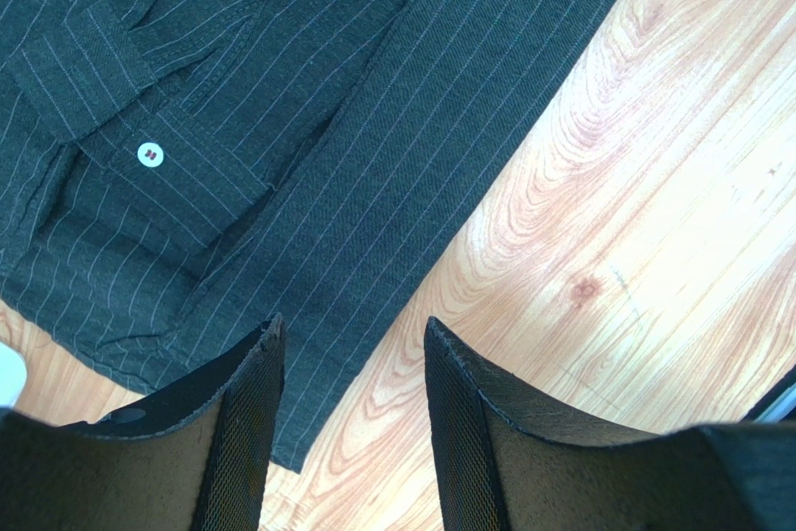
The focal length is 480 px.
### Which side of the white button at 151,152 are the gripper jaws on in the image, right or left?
right

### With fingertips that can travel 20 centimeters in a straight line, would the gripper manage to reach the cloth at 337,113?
Yes

